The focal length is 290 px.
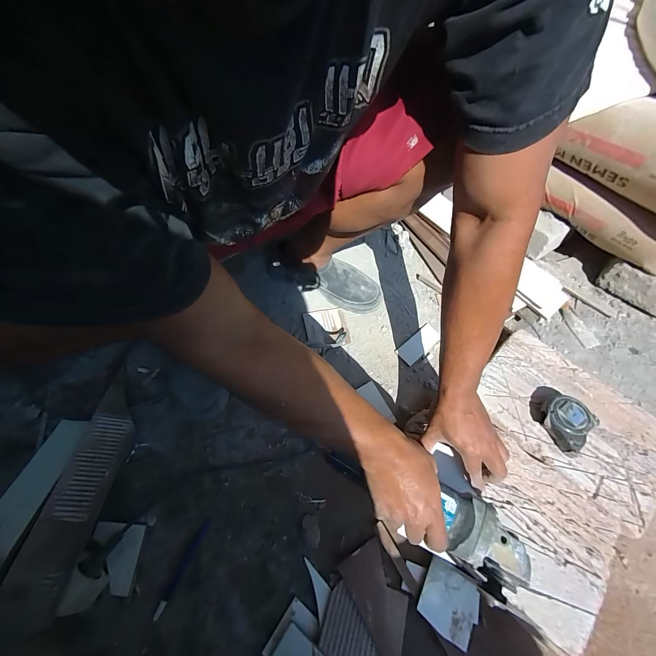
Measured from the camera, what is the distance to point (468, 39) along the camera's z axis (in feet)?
0.62

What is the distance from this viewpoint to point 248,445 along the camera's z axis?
54.1cm

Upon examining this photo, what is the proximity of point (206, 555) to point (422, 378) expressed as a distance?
48.9 centimetres

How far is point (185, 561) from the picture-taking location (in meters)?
0.46

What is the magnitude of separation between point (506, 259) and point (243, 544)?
21.91 inches

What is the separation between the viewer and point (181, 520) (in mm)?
489

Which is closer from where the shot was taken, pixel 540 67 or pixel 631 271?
pixel 540 67

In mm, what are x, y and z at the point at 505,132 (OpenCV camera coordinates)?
(138, -151, 226)

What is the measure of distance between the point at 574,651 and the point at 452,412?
305 mm

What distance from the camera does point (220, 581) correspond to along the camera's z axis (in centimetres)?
44.7

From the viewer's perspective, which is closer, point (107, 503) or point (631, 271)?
point (107, 503)

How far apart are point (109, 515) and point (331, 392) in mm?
447

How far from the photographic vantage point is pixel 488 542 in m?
0.34

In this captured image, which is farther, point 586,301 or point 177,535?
point 586,301

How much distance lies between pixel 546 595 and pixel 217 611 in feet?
1.50

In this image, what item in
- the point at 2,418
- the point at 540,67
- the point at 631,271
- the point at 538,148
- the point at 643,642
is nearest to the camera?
the point at 540,67

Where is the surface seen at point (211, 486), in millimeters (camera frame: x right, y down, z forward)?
(-203, 277, 509)

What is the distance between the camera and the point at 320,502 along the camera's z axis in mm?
498

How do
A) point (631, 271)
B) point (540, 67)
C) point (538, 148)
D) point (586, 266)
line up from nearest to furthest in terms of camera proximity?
point (540, 67) → point (538, 148) → point (631, 271) → point (586, 266)

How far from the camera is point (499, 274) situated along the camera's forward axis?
0.31 m

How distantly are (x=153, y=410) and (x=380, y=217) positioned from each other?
0.53 m

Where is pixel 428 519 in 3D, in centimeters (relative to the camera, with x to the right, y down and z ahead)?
(11.8, 22.5, 34.3)

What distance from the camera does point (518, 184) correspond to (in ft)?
0.85
